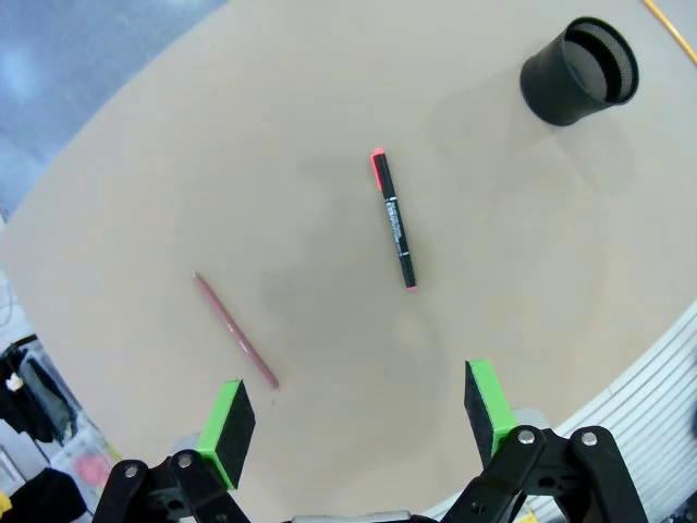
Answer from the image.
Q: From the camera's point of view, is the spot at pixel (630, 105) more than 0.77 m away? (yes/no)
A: No.
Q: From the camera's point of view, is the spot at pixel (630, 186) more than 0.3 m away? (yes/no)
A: Yes.
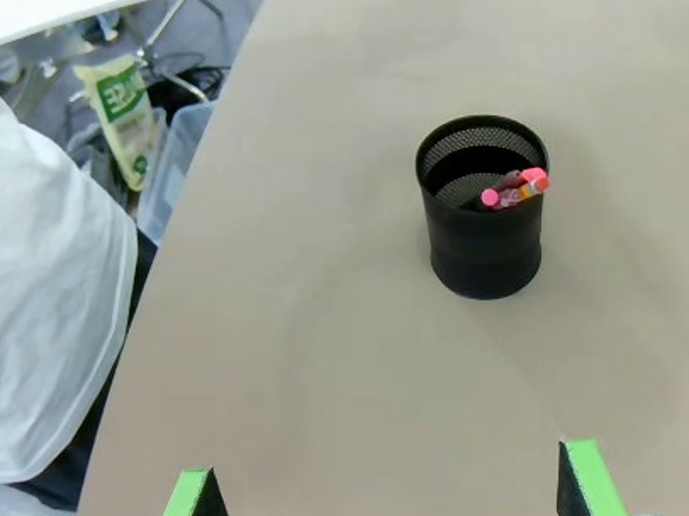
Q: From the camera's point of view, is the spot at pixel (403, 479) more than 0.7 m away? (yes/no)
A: No.
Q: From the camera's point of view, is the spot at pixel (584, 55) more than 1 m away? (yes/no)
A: No.
